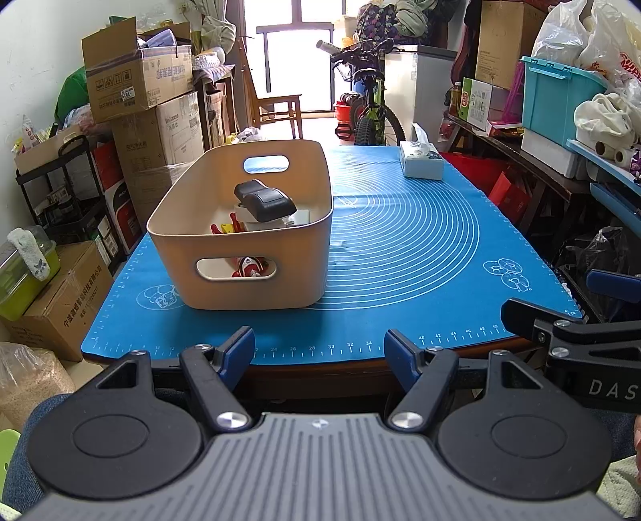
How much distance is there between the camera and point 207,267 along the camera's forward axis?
39.6 centimetres

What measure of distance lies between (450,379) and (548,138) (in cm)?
106.6

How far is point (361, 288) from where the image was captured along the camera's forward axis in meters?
0.367

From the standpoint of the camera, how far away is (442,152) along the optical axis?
133.6 centimetres

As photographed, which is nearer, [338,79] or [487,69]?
[487,69]

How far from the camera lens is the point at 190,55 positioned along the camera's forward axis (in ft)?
3.427

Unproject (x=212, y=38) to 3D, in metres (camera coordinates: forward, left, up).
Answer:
(1.484, 0.721, 1.488)

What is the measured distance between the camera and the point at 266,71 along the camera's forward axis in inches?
109.31

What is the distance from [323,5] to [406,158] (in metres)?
3.088

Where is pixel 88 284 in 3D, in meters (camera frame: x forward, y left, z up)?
(0.829, 0.829, -0.080)

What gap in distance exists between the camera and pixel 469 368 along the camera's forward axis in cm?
8.6

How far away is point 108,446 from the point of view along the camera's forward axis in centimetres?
4.1

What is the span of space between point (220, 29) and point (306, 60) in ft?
5.164

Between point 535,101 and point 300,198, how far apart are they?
89.9cm

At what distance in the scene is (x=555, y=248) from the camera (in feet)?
2.578

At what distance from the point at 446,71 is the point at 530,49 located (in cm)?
66.7

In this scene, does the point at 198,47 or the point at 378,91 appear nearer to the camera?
the point at 378,91

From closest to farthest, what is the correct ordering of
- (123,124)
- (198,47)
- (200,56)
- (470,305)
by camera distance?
(470,305)
(123,124)
(200,56)
(198,47)

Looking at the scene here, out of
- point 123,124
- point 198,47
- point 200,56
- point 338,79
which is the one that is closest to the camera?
point 123,124

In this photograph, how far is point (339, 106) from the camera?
2.217 meters

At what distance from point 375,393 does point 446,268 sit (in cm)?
20.1

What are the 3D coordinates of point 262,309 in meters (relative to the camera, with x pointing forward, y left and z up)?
(0.341, 0.068, -0.055)
